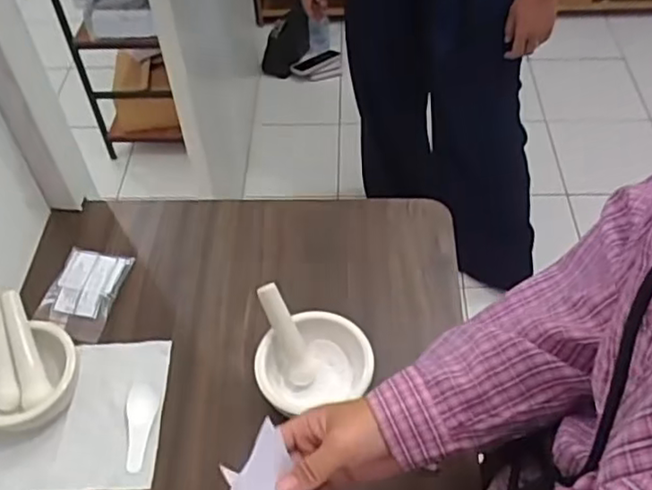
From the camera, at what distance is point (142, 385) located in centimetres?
59.1

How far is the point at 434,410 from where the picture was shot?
409mm

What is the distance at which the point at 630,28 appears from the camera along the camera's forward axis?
2230mm

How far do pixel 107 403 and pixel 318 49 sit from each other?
71.43 inches

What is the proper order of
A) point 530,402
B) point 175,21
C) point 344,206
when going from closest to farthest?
point 530,402
point 344,206
point 175,21

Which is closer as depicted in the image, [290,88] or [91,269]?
[91,269]

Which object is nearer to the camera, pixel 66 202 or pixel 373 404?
pixel 373 404

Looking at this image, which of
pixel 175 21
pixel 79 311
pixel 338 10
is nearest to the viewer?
pixel 79 311

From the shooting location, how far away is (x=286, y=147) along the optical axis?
74.05 inches

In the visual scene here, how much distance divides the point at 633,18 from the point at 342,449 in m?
2.302

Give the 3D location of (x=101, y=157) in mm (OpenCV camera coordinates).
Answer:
(-651, -255, 1897)

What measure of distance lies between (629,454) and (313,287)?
0.419 meters

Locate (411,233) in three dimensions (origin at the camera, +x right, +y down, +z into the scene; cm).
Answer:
(9.2, -1.3, 70.5)

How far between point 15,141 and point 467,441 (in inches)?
20.63

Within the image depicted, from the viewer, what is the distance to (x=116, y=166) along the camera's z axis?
190.9cm

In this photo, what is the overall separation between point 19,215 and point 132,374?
0.236 m

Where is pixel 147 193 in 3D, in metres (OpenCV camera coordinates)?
(-0.488, -0.139, 1.787)

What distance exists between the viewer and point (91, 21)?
1.598 meters

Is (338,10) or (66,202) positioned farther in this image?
(338,10)

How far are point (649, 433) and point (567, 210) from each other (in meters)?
1.621

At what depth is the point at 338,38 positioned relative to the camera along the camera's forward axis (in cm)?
227.4

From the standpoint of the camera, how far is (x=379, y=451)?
1.331 ft

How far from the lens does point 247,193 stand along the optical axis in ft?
5.864
